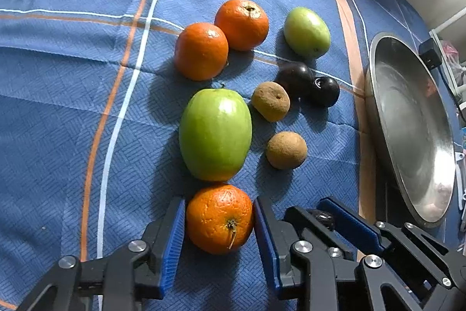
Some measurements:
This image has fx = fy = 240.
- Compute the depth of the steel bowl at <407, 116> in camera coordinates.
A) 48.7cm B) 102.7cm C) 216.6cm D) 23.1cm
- D
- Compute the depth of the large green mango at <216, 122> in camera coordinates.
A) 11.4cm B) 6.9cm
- A
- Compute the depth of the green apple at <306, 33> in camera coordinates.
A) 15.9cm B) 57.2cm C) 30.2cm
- A
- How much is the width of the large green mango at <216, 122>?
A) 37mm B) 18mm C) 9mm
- A
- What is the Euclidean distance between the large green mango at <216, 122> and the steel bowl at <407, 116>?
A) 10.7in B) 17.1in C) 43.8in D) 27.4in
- A
